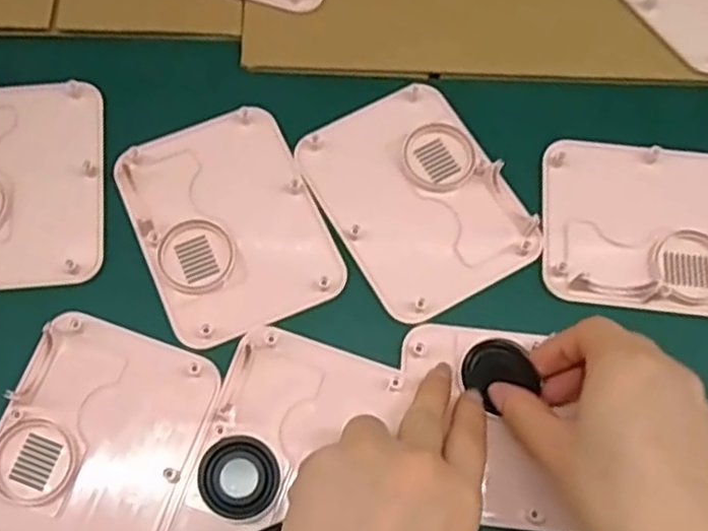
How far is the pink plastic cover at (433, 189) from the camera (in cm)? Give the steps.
Edges: (360, 108), (476, 294)
Real size: about 12.2 cm
Apparent size = sqrt((476 - 360)^2 + (294 - 108)^2) = 219 px
Focal length: about 720 px
Distance = focal length * real size / apparent size = 720 * 12.2 / 219 = 40.1 cm
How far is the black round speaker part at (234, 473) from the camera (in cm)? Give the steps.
Edges: (239, 436), (239, 521)
Real size: about 4.2 cm
Apparent size = 521 - 436 = 85 px
Distance = focal length * real size / apparent size = 720 * 4.2 / 85 = 35.6 cm
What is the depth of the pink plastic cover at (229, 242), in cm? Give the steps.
Edges: (191, 127), (269, 324)
Real size: about 11.7 cm
Apparent size = sqrt((269 - 191)^2 + (324 - 127)^2) = 212 px
Distance = focal length * real size / apparent size = 720 * 11.7 / 212 = 39.7 cm
